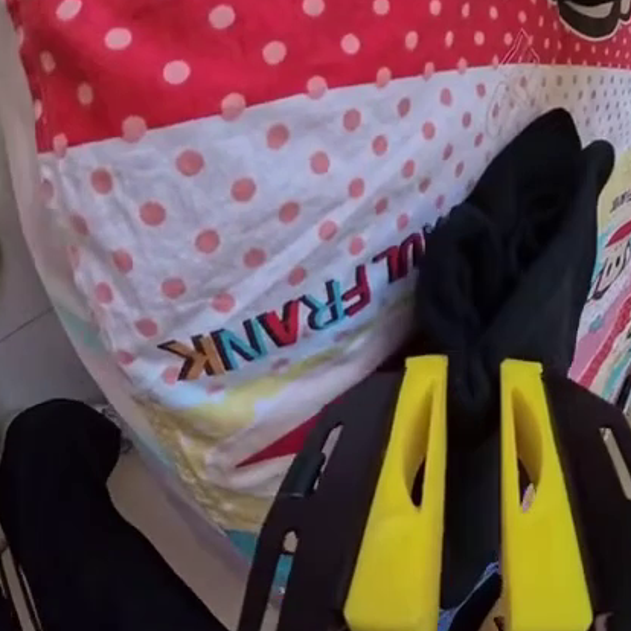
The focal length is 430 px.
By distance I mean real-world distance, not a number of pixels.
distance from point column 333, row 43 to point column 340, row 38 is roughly 0.4 centimetres
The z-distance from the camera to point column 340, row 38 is 15.9 centimetres.
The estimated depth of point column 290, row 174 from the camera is 17.7 centimetres.
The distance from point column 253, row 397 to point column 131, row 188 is 11.7 centimetres.
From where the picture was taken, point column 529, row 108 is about 28.1 centimetres away.
